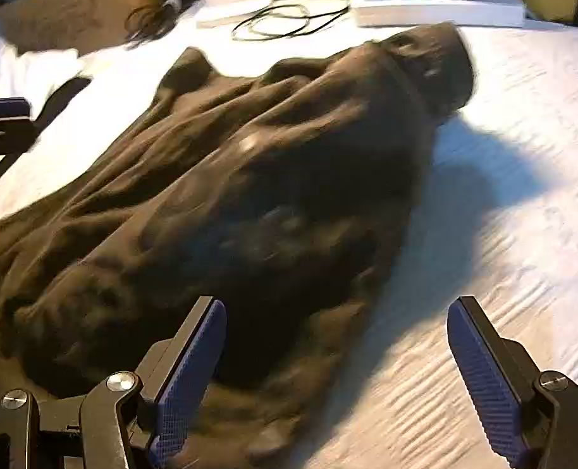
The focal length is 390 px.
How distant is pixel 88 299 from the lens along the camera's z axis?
0.508 feet

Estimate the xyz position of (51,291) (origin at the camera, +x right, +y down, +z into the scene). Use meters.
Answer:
(-0.116, 0.029, 0.163)

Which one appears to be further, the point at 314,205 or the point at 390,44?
the point at 390,44

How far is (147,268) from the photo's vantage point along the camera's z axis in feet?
0.509

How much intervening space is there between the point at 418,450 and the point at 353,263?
3.28 inches

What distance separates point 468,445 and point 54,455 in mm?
138

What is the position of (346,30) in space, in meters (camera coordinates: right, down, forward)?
(0.055, -0.208, 0.357)

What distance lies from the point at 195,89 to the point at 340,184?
0.207 m

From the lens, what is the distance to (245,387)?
15.2 centimetres

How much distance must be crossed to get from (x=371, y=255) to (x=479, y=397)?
9.0 cm

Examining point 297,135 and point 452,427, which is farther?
point 297,135

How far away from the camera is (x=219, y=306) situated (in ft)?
0.372

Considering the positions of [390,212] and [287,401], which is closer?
[287,401]

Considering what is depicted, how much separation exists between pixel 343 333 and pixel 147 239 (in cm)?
9.1

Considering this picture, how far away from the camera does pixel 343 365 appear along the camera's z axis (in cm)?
15.8

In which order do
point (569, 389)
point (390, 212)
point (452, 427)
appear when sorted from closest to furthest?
point (569, 389) → point (452, 427) → point (390, 212)

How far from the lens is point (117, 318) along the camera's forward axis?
152 mm

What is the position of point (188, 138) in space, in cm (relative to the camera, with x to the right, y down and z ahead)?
(-6.1, -5.6, 22.4)

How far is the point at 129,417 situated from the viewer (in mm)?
73

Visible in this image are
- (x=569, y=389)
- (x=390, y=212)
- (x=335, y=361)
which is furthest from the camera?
(x=390, y=212)

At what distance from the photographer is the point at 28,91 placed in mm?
374

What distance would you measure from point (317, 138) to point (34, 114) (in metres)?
0.369

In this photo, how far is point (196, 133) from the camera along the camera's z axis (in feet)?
0.737
